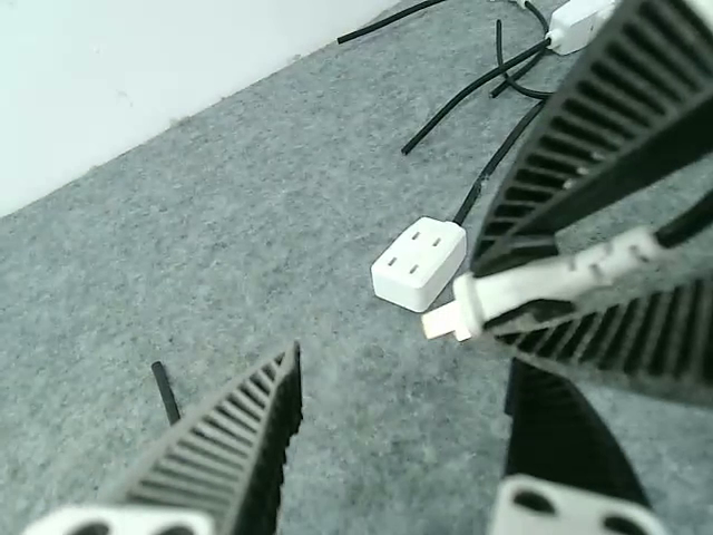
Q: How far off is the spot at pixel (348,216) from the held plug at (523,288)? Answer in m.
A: 0.206
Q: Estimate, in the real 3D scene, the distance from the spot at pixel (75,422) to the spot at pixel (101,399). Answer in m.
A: 0.016
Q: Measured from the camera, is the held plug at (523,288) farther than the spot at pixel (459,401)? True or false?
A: false
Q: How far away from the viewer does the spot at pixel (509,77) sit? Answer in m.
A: 0.355
